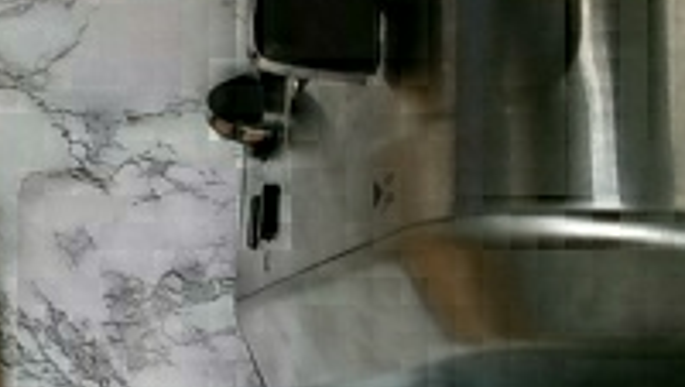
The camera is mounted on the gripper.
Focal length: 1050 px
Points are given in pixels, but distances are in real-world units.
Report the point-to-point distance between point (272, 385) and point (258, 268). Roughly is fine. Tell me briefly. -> That's roughly 35 millimeters.
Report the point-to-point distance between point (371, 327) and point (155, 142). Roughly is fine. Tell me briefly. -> That's roughly 143 millimeters.
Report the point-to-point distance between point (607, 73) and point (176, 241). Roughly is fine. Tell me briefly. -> That's roughly 185 millimeters.
